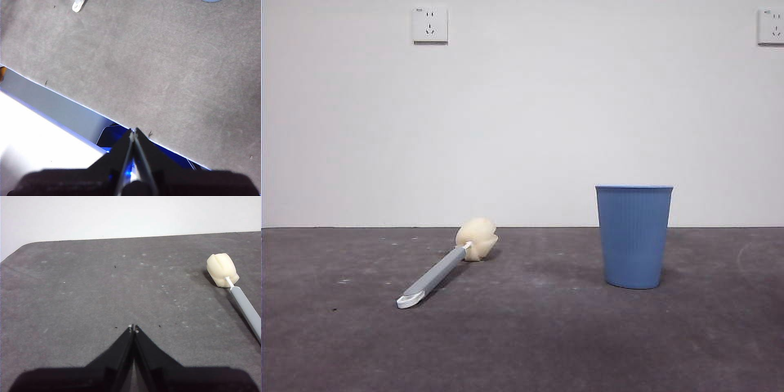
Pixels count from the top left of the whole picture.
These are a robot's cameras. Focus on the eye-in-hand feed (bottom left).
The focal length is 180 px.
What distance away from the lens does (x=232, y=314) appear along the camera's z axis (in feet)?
1.085

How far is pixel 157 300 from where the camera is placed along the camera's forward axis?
37.0 centimetres

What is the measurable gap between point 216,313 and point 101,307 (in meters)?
0.210

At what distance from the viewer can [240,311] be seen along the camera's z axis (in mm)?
337

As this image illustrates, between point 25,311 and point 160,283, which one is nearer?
point 25,311

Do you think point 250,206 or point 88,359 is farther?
point 250,206

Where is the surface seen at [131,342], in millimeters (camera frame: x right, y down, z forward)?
(-1, 29, 111)

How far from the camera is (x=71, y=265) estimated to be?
52.2cm

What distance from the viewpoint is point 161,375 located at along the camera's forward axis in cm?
5.6

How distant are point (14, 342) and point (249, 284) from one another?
1.538ft

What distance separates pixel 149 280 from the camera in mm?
440

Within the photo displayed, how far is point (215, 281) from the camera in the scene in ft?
1.337

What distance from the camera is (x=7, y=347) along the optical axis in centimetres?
27.2

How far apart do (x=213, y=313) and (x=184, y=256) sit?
0.268 meters

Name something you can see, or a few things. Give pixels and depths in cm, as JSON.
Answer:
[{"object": "cup brush", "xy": [230, 279], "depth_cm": 38.9}]

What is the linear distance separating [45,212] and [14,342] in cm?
53.3

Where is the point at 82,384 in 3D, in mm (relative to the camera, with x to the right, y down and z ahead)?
(-14, 25, 52)
